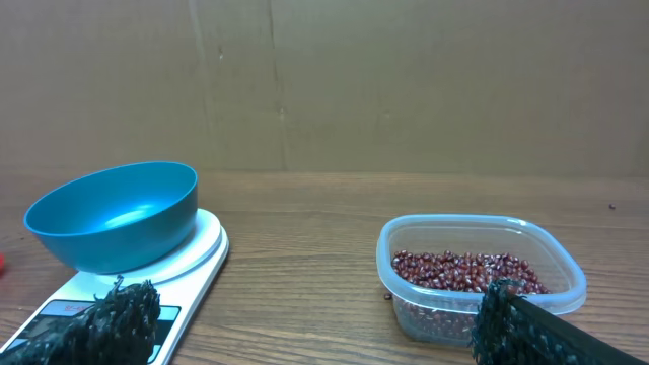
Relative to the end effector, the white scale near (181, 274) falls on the left.
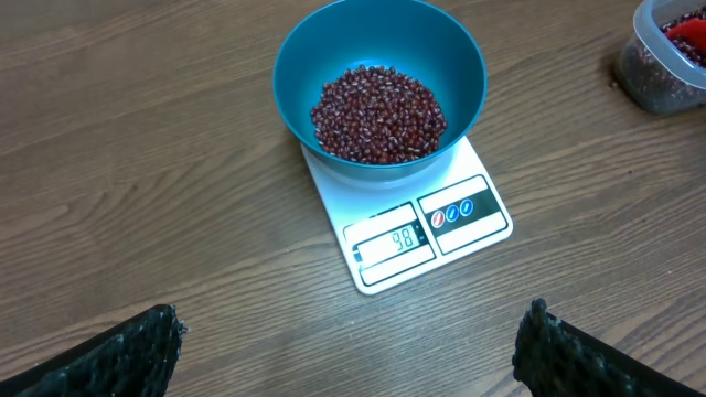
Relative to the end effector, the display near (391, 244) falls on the right.
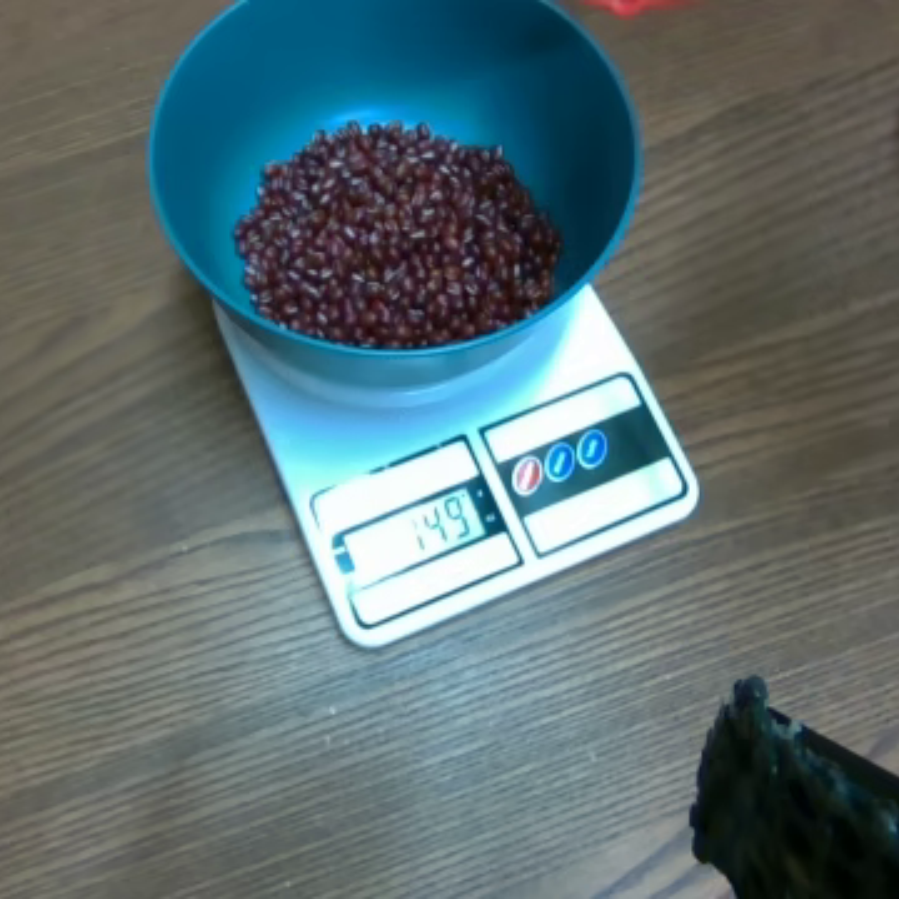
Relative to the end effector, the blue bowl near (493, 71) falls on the right.
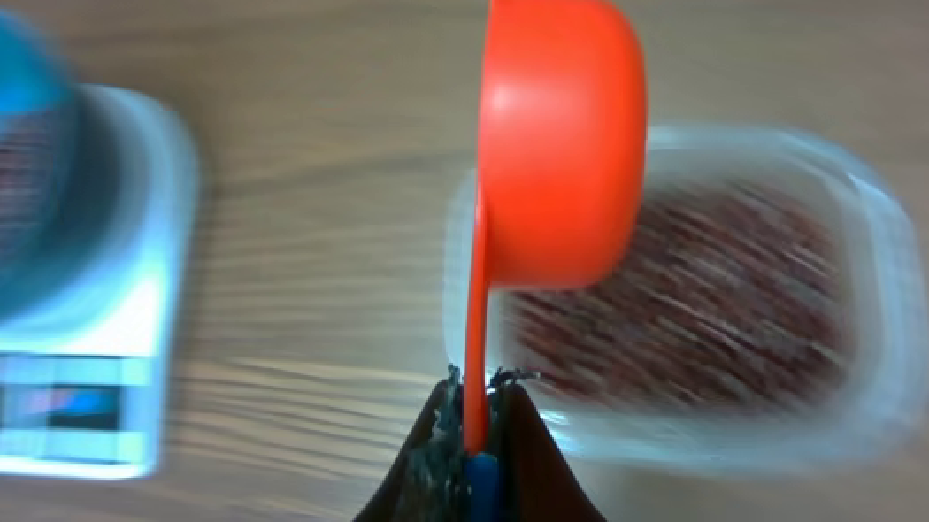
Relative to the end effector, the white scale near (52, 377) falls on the left.
